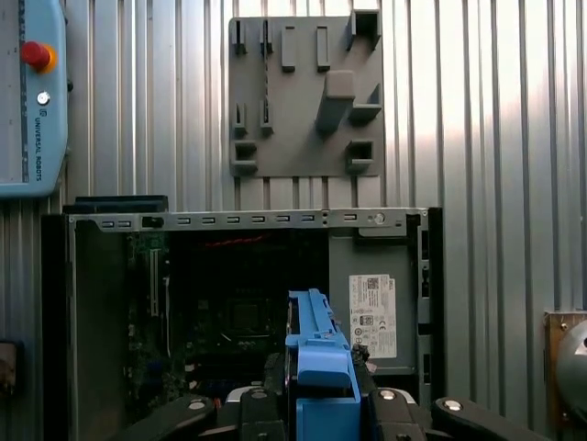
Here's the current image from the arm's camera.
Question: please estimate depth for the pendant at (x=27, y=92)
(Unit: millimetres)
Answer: Roughly 452 millimetres.

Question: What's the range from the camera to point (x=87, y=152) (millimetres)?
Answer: 493 millimetres, roughly.

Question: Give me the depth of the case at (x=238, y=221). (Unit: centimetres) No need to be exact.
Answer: The case at (x=238, y=221) sits about 32 centimetres away.

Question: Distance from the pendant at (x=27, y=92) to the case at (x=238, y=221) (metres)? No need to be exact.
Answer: Estimated: 0.35 metres.

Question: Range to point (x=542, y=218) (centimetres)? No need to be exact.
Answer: I'd say 49 centimetres.

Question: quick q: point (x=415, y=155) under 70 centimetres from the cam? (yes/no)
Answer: Yes.

